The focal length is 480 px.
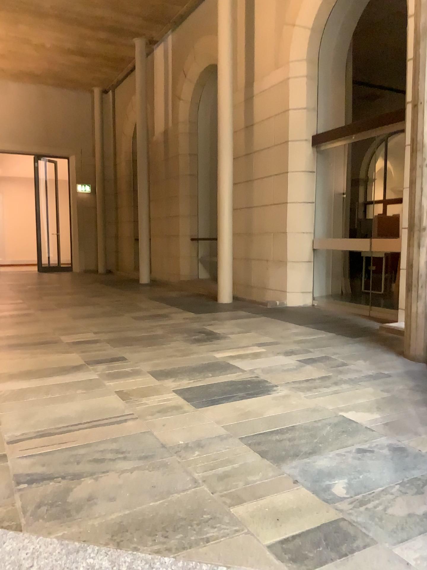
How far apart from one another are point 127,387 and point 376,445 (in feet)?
4.69

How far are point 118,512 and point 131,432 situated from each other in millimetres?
631

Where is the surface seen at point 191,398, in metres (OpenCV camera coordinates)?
(-0.12, 0.66, 2.61)

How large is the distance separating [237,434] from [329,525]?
28.9 inches

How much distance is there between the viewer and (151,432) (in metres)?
2.16

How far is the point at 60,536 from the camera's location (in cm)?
141

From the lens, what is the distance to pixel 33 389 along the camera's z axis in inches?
107

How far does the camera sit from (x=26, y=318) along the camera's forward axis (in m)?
4.90

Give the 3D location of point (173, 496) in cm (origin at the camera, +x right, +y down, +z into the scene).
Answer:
(-13, 74, 162)

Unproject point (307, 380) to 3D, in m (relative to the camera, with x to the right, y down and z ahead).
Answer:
(0.58, 0.62, 2.91)

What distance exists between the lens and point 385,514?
150cm

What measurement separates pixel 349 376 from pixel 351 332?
1.39 meters

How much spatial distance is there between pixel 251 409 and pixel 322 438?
0.46m

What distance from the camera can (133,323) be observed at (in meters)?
4.77

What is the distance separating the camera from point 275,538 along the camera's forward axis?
4.52 ft

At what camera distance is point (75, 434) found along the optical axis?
212 cm

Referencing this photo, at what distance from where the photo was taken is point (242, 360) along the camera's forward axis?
11.2 ft
